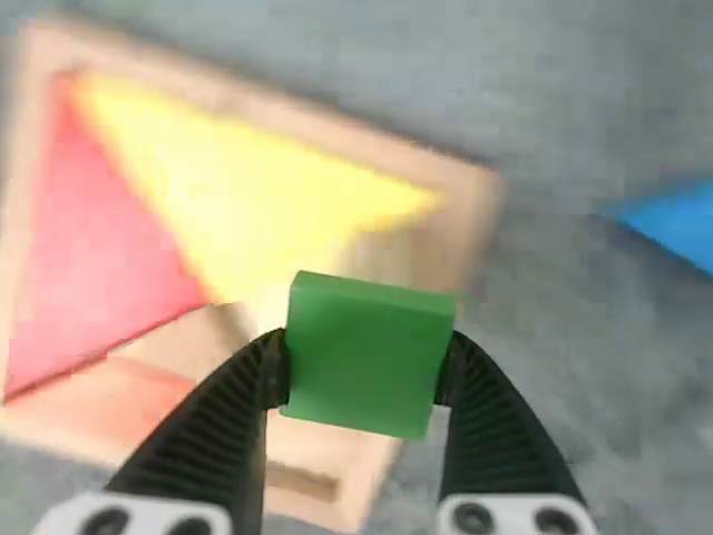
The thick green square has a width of 0.036 m.
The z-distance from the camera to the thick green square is 0.114 m.
